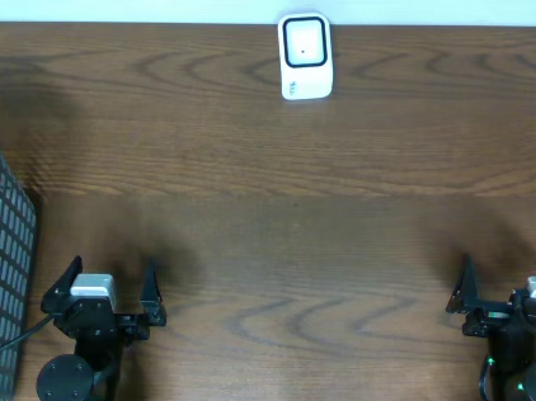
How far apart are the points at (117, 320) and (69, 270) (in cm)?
9.8
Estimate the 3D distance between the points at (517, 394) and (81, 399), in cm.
45.3
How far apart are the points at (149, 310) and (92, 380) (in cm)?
13.8
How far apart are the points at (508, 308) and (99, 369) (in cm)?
48.6
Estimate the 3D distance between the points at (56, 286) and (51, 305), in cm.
2.5
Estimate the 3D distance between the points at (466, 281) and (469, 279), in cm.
0.4
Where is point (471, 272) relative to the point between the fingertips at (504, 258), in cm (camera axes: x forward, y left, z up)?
-3.0, 5.4, -1.6
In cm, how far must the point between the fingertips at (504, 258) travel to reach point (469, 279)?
7.7
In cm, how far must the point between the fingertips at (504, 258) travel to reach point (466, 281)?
8.1
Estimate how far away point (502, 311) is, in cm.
69.4
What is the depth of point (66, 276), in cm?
71.6
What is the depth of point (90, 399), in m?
0.59
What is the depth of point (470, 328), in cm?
71.9
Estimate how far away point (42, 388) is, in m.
0.58
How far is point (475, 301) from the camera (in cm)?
69.9
